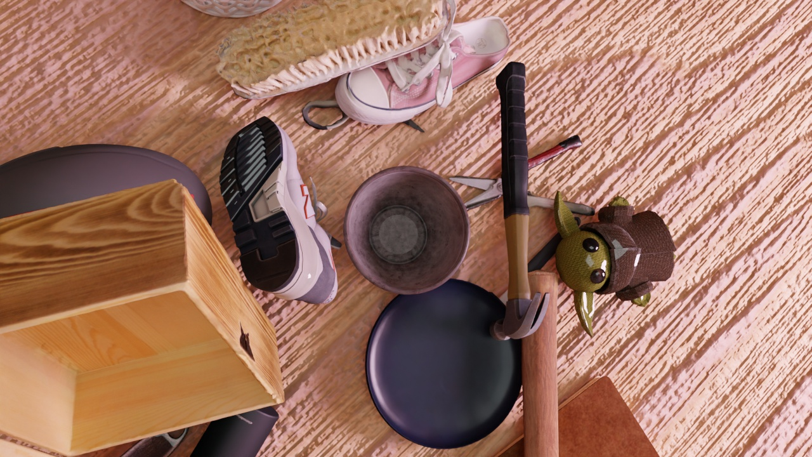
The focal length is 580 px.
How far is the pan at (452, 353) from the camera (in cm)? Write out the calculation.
Edge pixels: (450, 278), (450, 448)
Physical size across the line of sight ≈ 20.9 cm
Size in pixels = 448 - 278 = 170 px
Distance from the camera = focal length · physical size / size in pixels = 580 · 20.9 / 170 = 71.3 cm
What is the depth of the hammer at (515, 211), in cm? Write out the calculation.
Edge pixels: (522, 64), (517, 339)
Physical size across the line of sight ≈ 32.5 cm
Size in pixels = √((522 - 517)² + (339 - 64)²) = 275 px
Distance from the camera = focal length · physical size / size in pixels = 580 · 32.5 / 275 = 68.5 cm
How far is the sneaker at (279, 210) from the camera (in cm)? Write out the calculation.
Edge pixels: (255, 120), (323, 303)
Physical size across the line of sight ≈ 21.8 cm
Size in pixels = √((323 - 255)² + (303 - 120)²) = 195 px
Distance from the camera = focal length · physical size / size in pixels = 580 · 21.8 / 195 = 64.8 cm
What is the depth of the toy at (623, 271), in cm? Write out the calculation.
Edge pixels: (557, 192), (592, 336)
Physical size across the line of sight ≈ 18.3 cm
Size in pixels = √((592 - 557)² + (336 - 192)²) = 148 px
Distance from the camera = focal length · physical size / size in pixels = 580 · 18.3 / 148 = 71.7 cm
